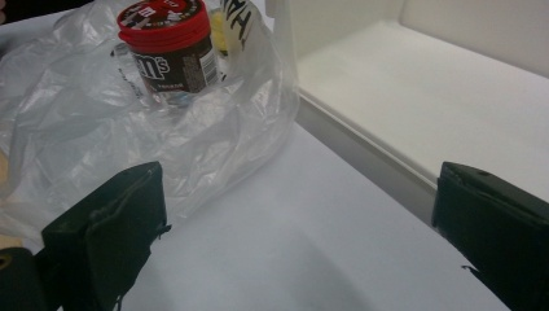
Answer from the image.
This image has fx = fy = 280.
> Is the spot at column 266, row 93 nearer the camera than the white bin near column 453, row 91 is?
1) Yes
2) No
1) Yes
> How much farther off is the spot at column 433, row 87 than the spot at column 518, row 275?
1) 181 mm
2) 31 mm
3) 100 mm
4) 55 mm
1) 181 mm
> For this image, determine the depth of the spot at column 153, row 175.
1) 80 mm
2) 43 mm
1) 80 mm
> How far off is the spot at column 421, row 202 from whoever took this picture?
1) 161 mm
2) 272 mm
1) 161 mm
